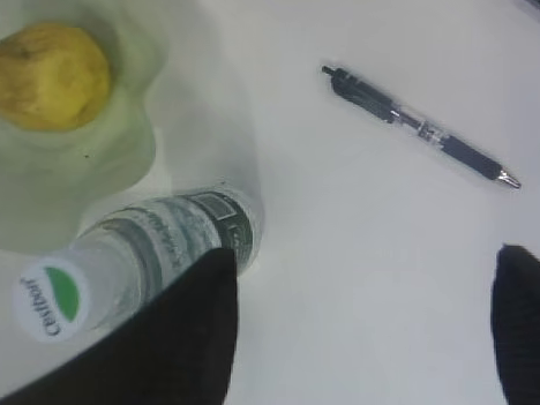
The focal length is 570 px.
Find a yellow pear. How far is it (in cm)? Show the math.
Position in the image: (46, 73)
Edges: (47, 22), (47, 130)
Size in the image = 130 − 22 = 108 px
Real size ≈ 6.6 cm
Depth = focal length × real size ÷ size in the image = 570 × 6.6 ÷ 108 = 34.8 cm
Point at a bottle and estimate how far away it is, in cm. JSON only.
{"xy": [95, 283], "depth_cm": 20.6}
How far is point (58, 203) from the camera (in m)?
0.392
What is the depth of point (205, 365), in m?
0.099
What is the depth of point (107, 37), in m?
0.386
